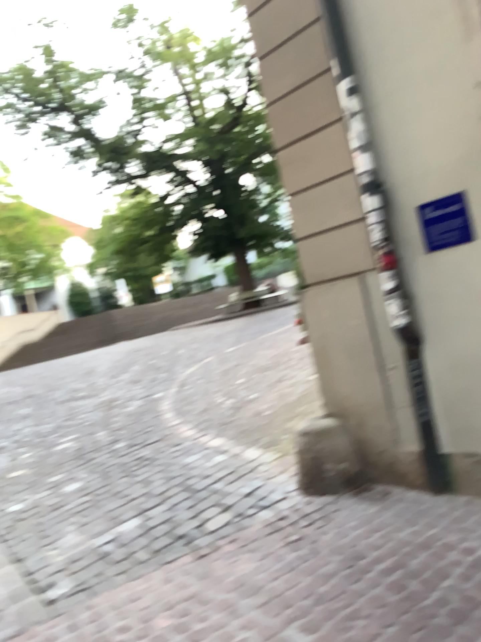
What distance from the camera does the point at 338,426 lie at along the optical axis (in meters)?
3.65

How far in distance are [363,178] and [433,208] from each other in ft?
1.51

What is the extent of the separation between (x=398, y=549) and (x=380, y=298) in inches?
56.9

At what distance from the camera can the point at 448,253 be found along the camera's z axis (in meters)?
2.98

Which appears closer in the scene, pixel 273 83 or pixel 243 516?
pixel 243 516

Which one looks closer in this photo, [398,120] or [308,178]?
[398,120]

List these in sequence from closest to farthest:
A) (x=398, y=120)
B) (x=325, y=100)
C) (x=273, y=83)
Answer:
1. (x=398, y=120)
2. (x=325, y=100)
3. (x=273, y=83)

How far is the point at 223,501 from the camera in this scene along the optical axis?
3.67m

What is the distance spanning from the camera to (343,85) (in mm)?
3156

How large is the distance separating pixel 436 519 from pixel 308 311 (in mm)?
1539

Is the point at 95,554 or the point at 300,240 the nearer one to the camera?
the point at 95,554

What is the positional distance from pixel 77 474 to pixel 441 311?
3543 mm

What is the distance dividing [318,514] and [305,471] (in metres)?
0.37

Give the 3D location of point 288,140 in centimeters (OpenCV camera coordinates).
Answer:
(32, -122, 358)

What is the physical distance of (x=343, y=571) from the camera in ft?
8.41

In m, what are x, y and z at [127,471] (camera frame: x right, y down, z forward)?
(-1.01, 1.35, 4.66)

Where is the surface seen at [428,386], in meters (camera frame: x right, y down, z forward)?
(1.13, 0.41, 3.18)

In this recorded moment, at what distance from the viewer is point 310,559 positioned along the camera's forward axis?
273cm

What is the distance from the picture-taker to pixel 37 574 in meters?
3.10

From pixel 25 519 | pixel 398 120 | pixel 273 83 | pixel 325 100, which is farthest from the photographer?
pixel 25 519

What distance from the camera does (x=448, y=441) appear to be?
315cm

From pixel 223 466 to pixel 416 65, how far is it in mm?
3184

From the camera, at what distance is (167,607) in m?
2.55
